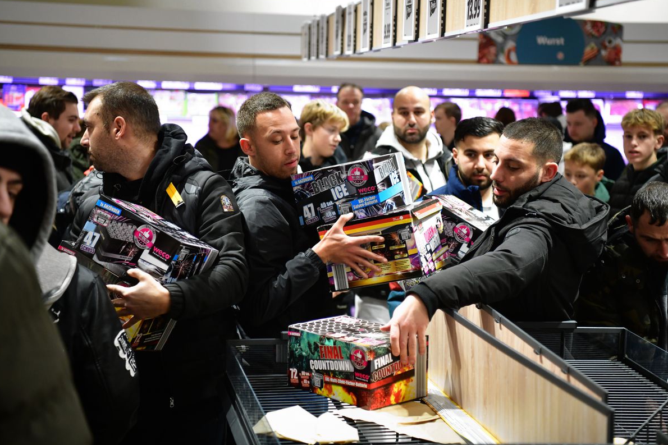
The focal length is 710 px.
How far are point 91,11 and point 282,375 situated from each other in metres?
6.19

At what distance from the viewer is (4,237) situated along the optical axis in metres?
0.92

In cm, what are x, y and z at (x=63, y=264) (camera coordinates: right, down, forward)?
(-60, 9, 159)

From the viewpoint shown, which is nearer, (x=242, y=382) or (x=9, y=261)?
(x=9, y=261)

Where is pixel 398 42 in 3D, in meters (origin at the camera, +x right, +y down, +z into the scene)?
(0.34, -0.96, 3.82)

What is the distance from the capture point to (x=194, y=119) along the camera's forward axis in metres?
8.25

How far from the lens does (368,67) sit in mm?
7932

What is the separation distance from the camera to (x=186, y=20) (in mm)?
7494

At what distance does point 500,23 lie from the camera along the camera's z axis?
2506mm

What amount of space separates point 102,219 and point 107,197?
0.32 feet

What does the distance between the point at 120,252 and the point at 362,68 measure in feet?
20.0

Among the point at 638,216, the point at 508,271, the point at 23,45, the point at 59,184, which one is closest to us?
the point at 508,271

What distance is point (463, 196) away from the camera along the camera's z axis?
3503 millimetres

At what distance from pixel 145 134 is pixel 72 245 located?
53 centimetres

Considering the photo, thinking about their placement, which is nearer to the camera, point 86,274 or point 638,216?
point 86,274

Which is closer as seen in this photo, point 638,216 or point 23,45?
point 638,216

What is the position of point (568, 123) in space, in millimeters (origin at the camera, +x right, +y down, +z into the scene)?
(2062, -872, 6268)

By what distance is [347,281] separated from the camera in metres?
2.50

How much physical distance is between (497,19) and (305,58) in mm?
4732

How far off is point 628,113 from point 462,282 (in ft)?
11.4

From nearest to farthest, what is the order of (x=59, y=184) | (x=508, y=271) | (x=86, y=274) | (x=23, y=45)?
(x=86, y=274)
(x=508, y=271)
(x=59, y=184)
(x=23, y=45)

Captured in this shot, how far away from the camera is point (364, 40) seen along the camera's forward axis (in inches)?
182

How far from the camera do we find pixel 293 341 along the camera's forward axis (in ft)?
6.76
